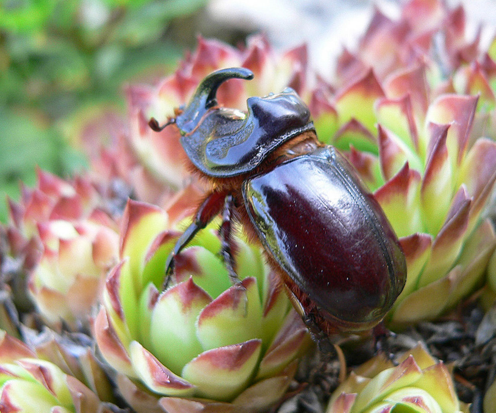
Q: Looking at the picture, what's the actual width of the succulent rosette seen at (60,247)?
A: 2 centimeters
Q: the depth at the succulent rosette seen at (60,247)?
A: 9 centimeters
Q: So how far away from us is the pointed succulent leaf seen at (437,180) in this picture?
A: 9 centimeters
